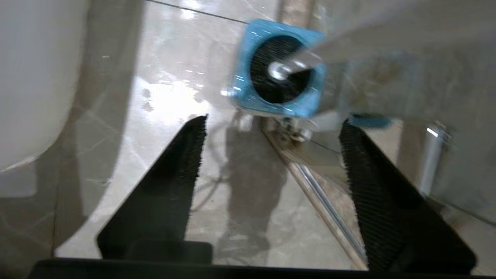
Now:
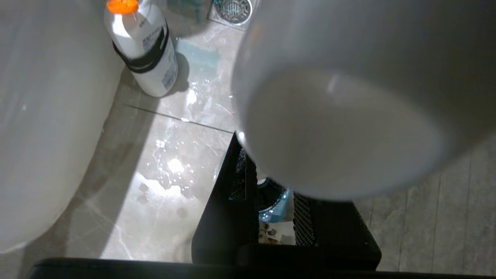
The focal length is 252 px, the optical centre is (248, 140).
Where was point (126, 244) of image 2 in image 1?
[140, 154]
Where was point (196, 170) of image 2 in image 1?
[205, 71]
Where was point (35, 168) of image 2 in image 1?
[11, 69]
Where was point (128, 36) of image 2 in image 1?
out of view
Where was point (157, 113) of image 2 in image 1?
[150, 0]
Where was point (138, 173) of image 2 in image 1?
[138, 77]
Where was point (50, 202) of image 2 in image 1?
[46, 113]
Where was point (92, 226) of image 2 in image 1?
[99, 137]
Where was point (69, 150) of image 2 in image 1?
[49, 49]
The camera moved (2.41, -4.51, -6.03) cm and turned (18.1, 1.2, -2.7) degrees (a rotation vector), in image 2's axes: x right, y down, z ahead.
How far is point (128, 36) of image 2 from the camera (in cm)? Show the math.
Match in image 1: out of view, so can't triangulate
Estimated depth ≈ 30.4 cm
